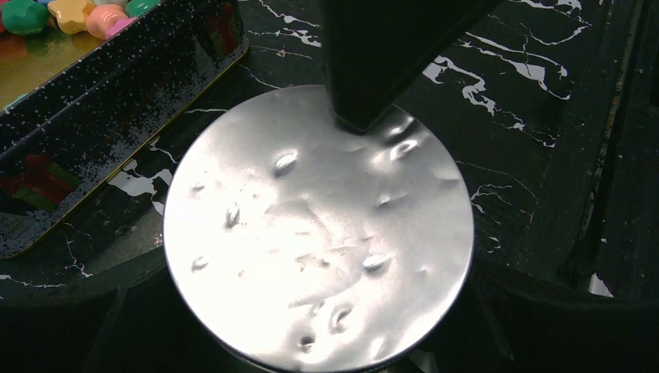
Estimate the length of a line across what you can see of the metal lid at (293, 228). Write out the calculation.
Actual span: about 7.8 cm
Endpoints: (164, 228), (472, 228)
Apparent span = 472 - 164 = 308 px
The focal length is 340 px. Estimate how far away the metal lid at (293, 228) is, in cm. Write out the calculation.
Depth = focal length * actual span / apparent span = 340 * 7.8 / 308 = 8.6 cm
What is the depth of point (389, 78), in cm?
8.3
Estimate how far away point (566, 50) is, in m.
0.212
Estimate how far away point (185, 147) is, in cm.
17.4
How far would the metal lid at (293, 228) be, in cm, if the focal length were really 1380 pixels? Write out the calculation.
Depth = focal length * actual span / apparent span = 1380 * 7.8 / 308 = 34.9 cm
